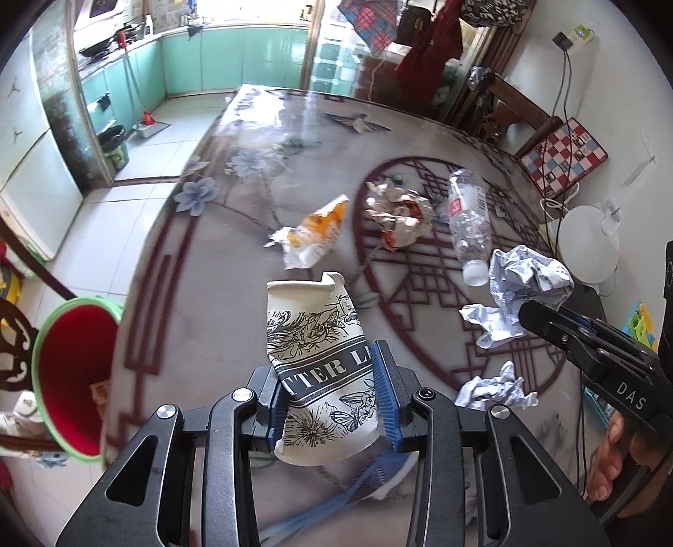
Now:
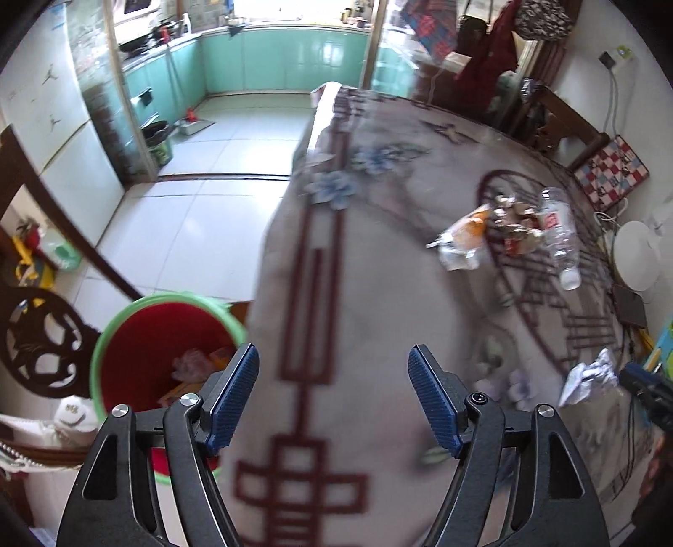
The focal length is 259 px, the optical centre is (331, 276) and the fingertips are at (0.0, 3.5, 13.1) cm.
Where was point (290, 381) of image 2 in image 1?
[131, 369]
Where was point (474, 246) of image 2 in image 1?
[314, 242]
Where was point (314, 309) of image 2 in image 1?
[154, 309]
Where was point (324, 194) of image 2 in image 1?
[187, 202]
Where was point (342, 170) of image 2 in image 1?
[212, 176]
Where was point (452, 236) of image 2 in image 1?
[289, 232]
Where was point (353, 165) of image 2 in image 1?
[225, 169]
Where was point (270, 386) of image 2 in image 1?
[119, 372]
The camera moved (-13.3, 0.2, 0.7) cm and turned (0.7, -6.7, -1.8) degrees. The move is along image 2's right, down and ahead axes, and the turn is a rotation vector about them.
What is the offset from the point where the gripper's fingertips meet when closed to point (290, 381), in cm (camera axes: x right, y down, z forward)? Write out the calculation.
Same point in image 1: (131, 369)
Lens distortion: too large to triangulate
Depth: about 18.4 cm
Right of the camera: about -3.2 cm
Down from the camera: about 8.0 cm
From the fingertips = (right, down, depth) - fingertips = (-3.2, 8.0, 18.4) - (0.0, 3.5, 13.1) = (-3.2, 4.5, 5.3) cm
If I closed now, would that point be between the fingertips? no
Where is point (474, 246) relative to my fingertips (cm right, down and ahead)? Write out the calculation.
Same point in image 1: (314, 242)
Lens distortion: too large to triangulate
Depth: about 23.3 cm
Right of the camera: about 14.5 cm
Down from the camera: about -3.1 cm
From the fingertips = (right, down, depth) - fingertips = (14.5, -3.1, 23.3) - (0.0, 3.5, 13.1) = (14.5, -6.6, 10.2) cm
If I closed now, would that point be between the fingertips? no
